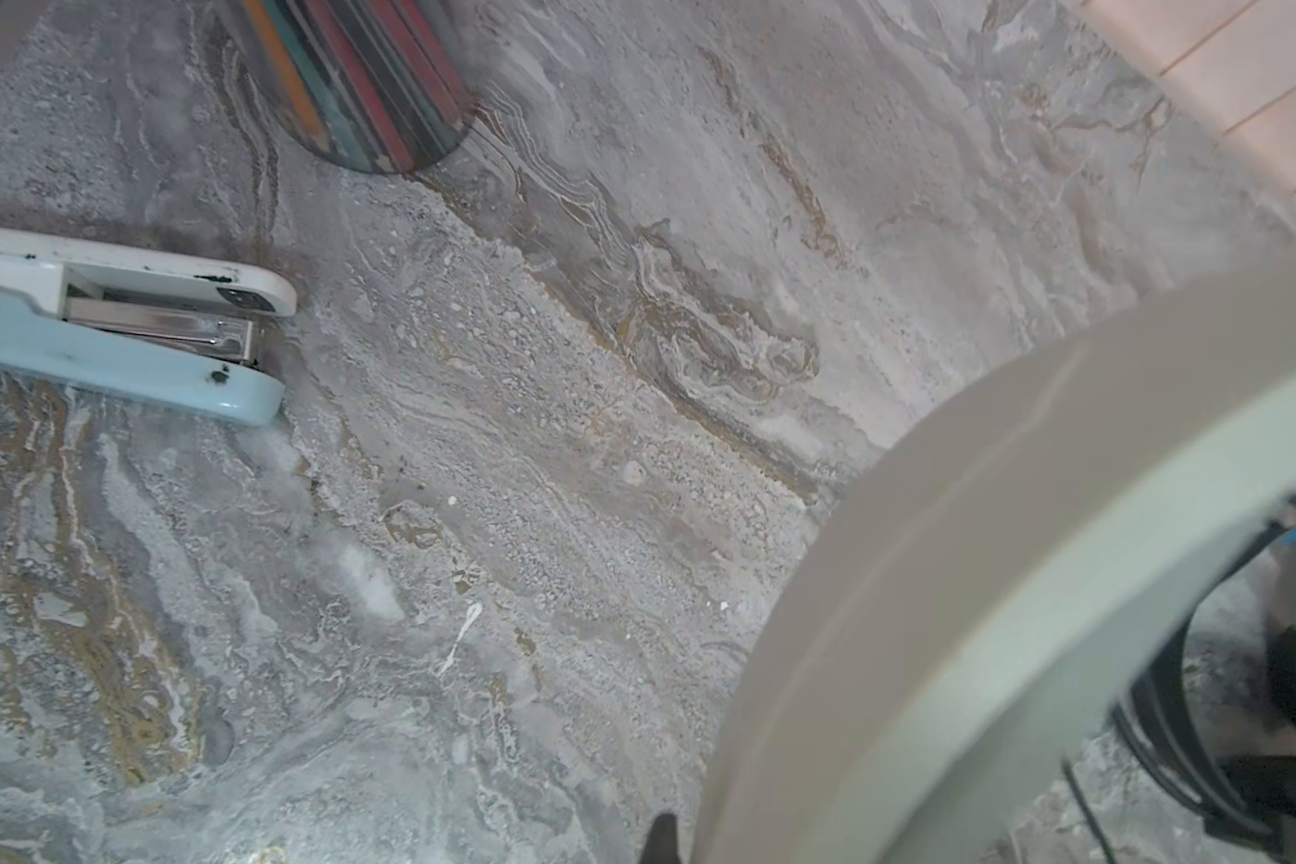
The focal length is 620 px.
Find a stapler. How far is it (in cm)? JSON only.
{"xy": [118, 319], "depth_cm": 20.7}
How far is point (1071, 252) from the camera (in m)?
0.377
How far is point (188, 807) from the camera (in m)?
0.221
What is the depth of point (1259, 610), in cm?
39.8
